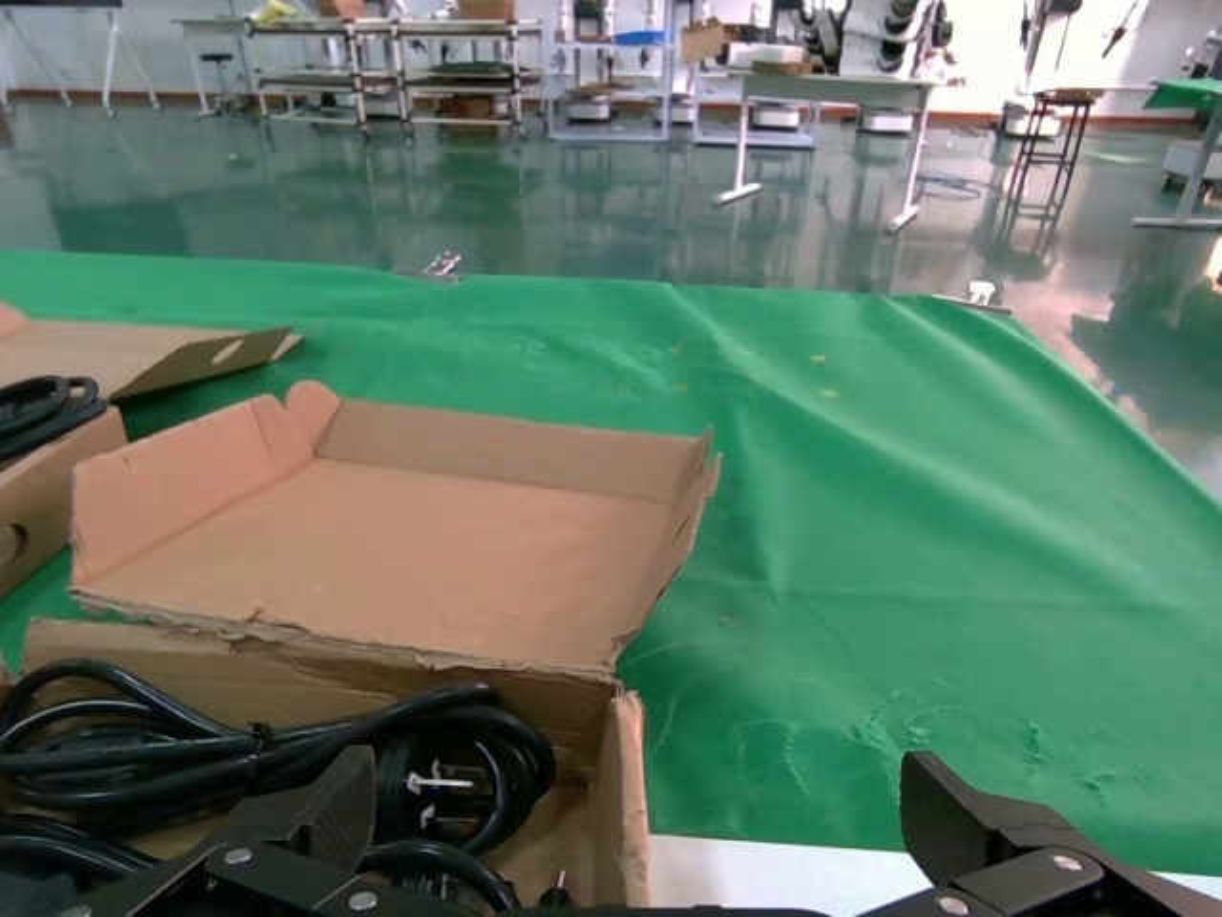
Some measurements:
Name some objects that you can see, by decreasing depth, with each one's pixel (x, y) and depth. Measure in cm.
1. metal shelf rack: [367, 65], 464.3 cm
2. metal shelf rack: [562, 46], 432.0 cm
3. metal shelf rack: [804, 136], 408.9 cm
4. black stool: [1079, 104], 354.5 cm
5. open cardboard box: [701, 39], 309.0 cm
6. white folding table: [883, 92], 285.3 cm
7. open cardboard box: [125, 360], 55.6 cm
8. green tablecloth: [923, 528], 40.5 cm
9. black power cable: [35, 411], 38.5 cm
10. open cardboard box: [317, 554], 34.3 cm
11. black power cable: [136, 759], 24.4 cm
12. black power cable: [50, 841], 22.1 cm
13. black power cable: [398, 860], 20.6 cm

